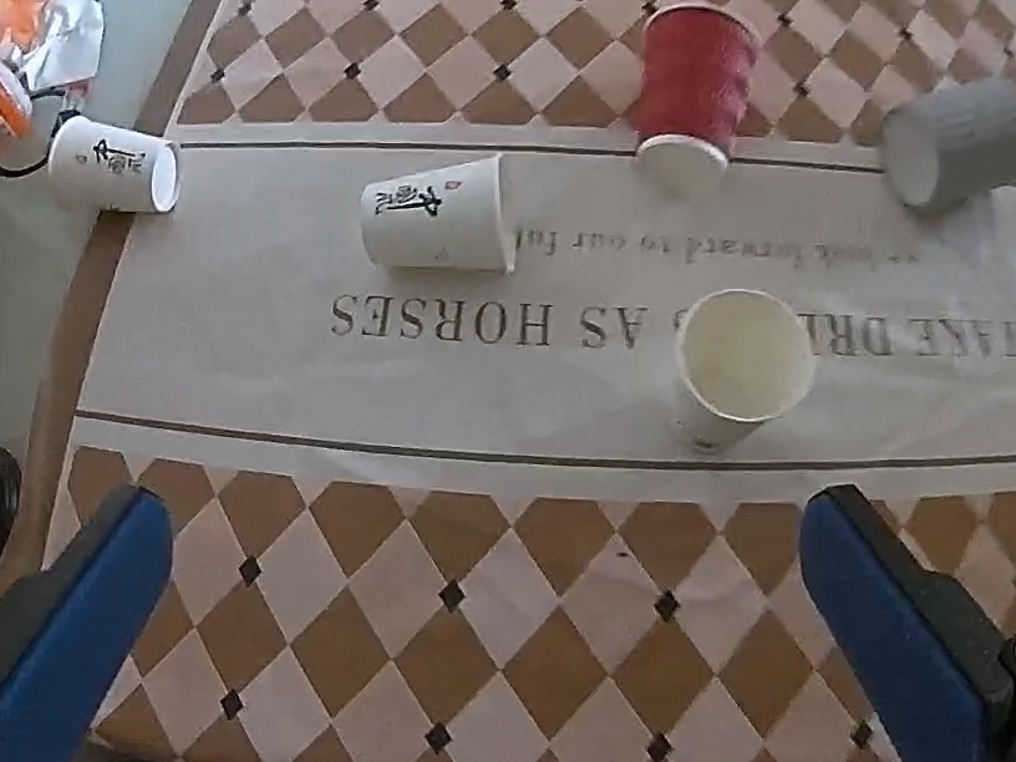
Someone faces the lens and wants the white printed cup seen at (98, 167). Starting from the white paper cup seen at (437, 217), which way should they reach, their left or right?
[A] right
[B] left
A
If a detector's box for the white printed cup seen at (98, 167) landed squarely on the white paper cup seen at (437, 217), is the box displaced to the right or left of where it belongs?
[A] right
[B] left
A
